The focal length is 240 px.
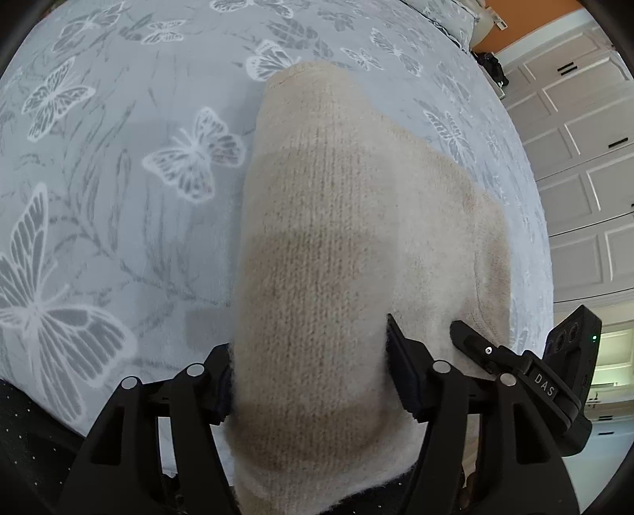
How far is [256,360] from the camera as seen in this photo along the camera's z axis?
0.285 feet

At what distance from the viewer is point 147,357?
0.110m

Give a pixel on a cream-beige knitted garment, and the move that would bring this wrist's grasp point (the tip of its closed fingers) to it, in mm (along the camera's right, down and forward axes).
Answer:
(329, 246), offset (5, -39, -35)

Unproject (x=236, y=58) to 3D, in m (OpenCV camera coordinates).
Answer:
(-0.080, -0.199, 0.173)

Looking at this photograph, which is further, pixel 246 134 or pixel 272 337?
pixel 246 134

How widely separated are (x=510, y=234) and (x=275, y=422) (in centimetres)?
50.4

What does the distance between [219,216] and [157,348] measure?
92 mm

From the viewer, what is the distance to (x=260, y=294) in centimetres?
9.4

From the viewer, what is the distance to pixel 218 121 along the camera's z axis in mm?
156

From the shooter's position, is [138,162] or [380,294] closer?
[380,294]

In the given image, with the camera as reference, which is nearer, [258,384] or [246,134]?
[258,384]

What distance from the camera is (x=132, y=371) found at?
103 mm

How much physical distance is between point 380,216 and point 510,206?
49.4 cm

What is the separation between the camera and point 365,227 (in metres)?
0.102

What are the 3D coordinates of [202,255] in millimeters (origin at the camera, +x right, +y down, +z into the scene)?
(-70, -1, 138)

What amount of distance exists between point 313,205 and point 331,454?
0.105 meters

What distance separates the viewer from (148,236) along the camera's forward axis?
12.4 centimetres

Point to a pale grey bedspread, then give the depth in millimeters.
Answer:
(119, 166), 118 millimeters

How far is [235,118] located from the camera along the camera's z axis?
6.39 inches
